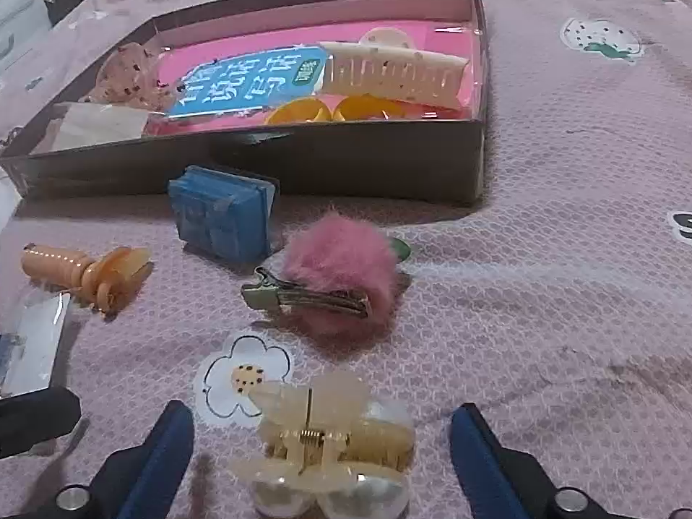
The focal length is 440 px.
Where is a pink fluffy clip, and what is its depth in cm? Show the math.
Pixel: (335, 255)
Edges: (283, 273), (396, 273)
Apparent span = 396 - 283 = 113 px
Actual span ≈ 3.5 cm
Distance = focal length * actual span / apparent span = 440 * 3.5 / 113 = 13.6 cm
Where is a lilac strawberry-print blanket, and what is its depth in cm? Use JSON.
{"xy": [664, 303], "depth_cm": 11.8}
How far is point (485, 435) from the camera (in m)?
0.095
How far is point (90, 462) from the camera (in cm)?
13.4
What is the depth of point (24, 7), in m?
1.070
